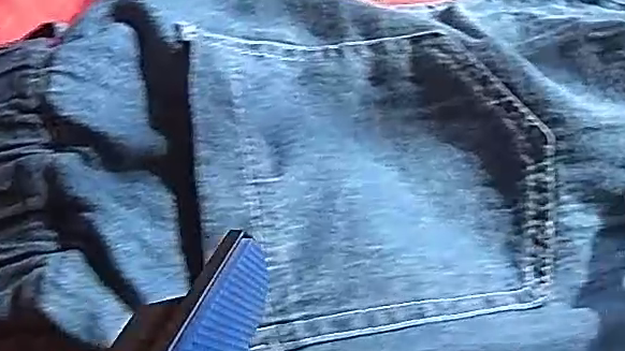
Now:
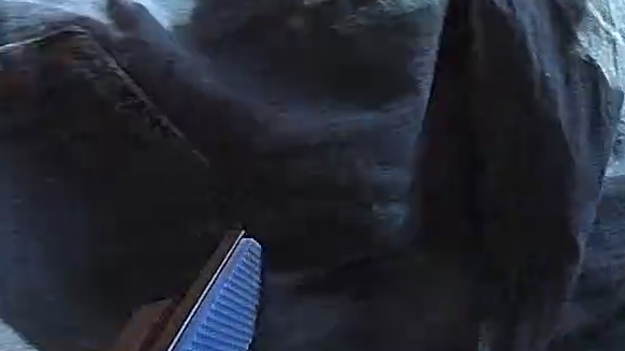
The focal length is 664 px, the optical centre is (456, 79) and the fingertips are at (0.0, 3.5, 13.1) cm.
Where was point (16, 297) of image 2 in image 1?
[403, 213]
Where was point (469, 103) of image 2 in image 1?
out of view
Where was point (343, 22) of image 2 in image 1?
out of view
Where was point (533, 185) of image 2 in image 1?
out of view
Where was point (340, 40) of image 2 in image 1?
out of view
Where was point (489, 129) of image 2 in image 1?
out of view
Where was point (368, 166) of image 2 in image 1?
out of view
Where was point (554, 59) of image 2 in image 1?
out of view
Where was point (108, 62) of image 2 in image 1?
[469, 57]
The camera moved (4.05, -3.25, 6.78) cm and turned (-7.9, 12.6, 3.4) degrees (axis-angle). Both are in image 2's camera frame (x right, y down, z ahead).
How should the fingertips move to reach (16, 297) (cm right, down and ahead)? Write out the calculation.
In image 1: (403, 213)
Lens distortion: too large to triangulate
Depth by eye ≈ 11.8 cm
Right of the camera ≈ -9.8 cm
Down from the camera ≈ 4.9 cm
From the fingertips = (right, down, depth) − fingertips = (-9.8, 4.9, 11.8) − (0.0, 3.5, 13.1) = (-9.8, 1.4, -1.3) cm
Would the fingertips close on that exact spot? no
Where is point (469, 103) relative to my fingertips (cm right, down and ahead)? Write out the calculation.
In image 1: out of view, so can't triangulate
Depth by eye ≈ 19.7 cm
Right of the camera = (x − centre x) × depth / focal length = (469 − 456) × 19.7 / 664 = 0.4 cm
Down from the camera = (y − centre y) × depth / focal length = (103 − 79) × 19.7 / 664 = 0.7 cm
From the fingertips = (right, down, depth) − fingertips = (0.4, 0.7, 19.7) − (0.0, 3.5, 13.1) = (0.4, -2.8, 6.6) cm
Would the fingertips close on that exact spot? no
